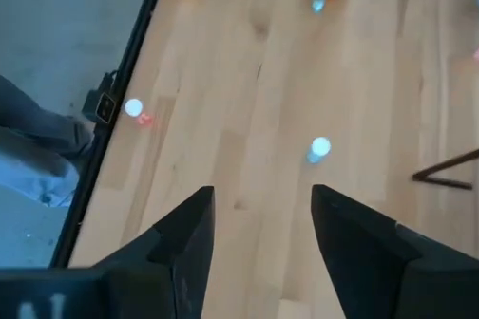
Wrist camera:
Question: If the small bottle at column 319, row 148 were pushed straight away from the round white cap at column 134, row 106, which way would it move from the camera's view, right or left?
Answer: Right

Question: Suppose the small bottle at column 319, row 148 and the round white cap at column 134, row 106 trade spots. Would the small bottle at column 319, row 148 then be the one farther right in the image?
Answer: No

